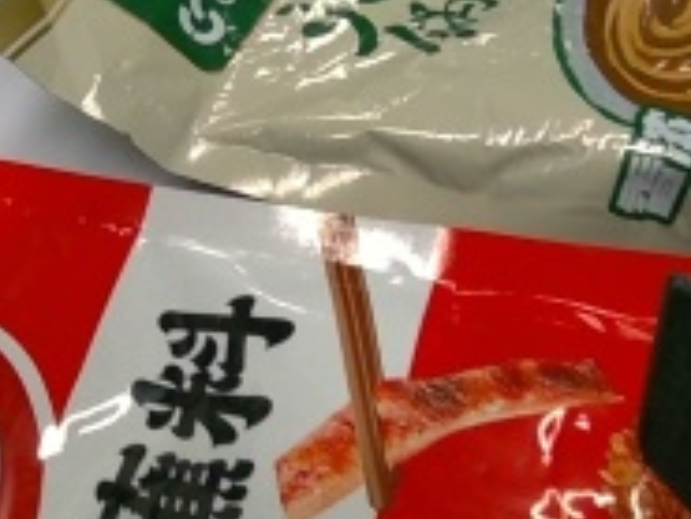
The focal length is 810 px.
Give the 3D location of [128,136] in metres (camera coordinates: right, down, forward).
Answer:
(-0.044, -0.025, 0.160)

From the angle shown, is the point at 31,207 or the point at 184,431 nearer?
the point at 184,431

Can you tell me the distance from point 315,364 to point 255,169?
4.8 cm

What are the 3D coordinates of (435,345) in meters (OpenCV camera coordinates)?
(0.014, 0.014, 0.135)

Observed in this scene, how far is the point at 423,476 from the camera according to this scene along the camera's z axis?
122 millimetres

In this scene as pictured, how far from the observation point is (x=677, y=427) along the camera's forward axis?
9.5 centimetres

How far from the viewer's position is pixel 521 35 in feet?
0.56

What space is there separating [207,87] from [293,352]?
69mm

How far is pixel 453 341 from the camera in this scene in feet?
0.45

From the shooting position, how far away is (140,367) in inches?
5.57

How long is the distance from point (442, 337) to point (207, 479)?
0.04 meters

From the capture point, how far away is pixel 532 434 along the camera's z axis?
0.409 ft

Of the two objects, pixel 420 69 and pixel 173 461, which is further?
pixel 420 69

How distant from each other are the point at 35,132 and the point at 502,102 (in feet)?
0.34

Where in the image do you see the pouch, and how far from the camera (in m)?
[285,490], 0.124 m

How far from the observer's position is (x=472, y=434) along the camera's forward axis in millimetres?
125

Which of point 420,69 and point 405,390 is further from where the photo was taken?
point 420,69

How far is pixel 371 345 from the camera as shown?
0.14 m
